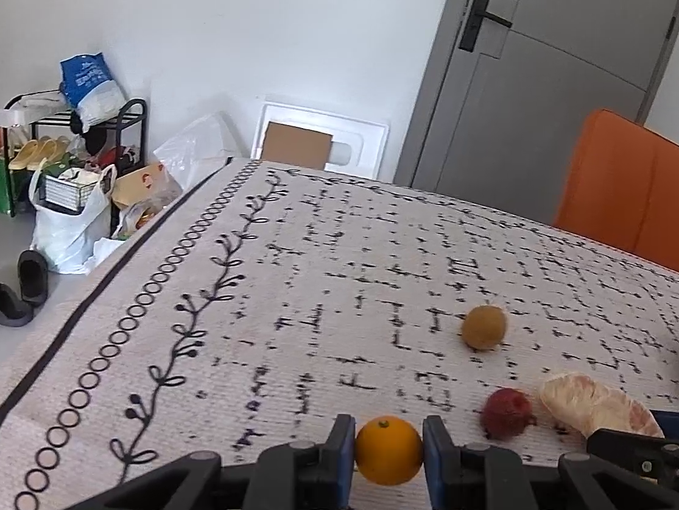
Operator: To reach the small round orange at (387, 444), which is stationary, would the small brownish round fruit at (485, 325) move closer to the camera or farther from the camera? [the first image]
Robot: closer
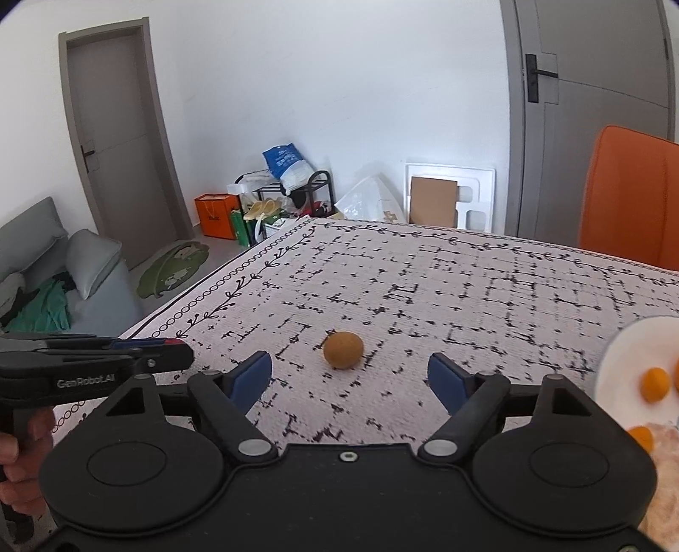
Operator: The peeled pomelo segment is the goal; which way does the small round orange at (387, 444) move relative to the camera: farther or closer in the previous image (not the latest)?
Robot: farther
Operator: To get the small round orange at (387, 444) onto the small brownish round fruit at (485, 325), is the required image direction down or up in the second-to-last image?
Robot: up
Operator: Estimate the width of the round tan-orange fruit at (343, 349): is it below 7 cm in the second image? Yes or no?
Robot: yes
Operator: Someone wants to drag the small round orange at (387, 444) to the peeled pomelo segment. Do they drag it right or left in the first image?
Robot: right
